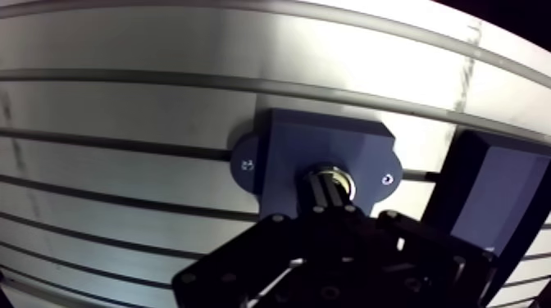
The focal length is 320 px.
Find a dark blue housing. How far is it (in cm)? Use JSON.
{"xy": [329, 151], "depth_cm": 18.0}
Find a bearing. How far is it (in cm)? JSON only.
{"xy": [338, 174], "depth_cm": 17.9}
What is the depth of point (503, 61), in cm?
17.7
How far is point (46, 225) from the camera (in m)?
0.25
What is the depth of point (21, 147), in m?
0.21
